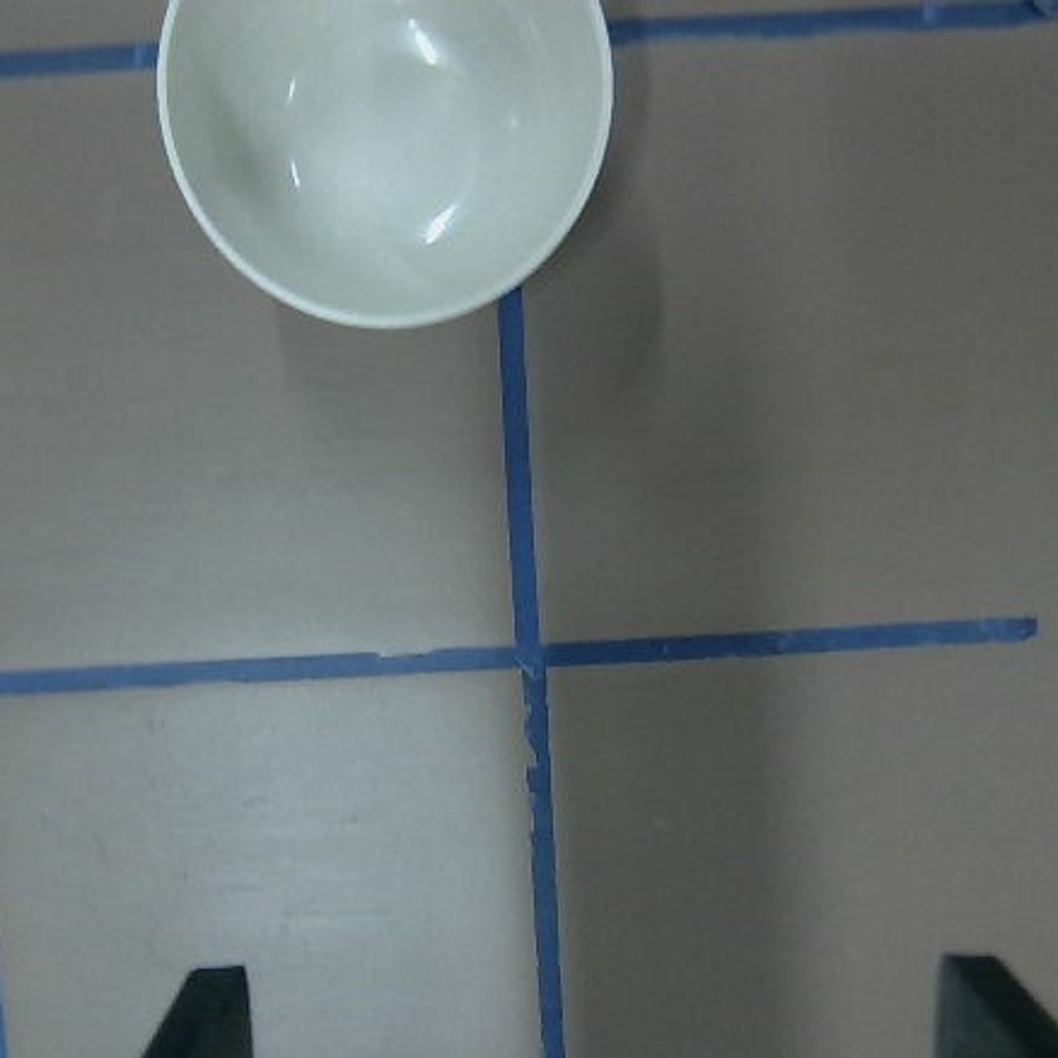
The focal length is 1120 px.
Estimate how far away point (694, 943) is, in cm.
47.9
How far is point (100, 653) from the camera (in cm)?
46.2
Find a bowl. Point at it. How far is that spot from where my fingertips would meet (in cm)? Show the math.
Where the fingertips would meet: at (586, 986), depth ≈ 16.0 cm
Bowl: at (387, 158), depth ≈ 43.8 cm
Ahead = object depth - fingertip depth = 43.8 - 16.0 = 27.8 cm
Right of the fingertips ≈ -5.6 cm
Down from the fingertips ≈ -22.4 cm
Distance = sqrt(ahead^2 + right^2 + down^2) = sqrt(27.8^2 + (-5.6)^2 + (-22.4)^2) = 36.1 cm
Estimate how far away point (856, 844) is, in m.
0.47
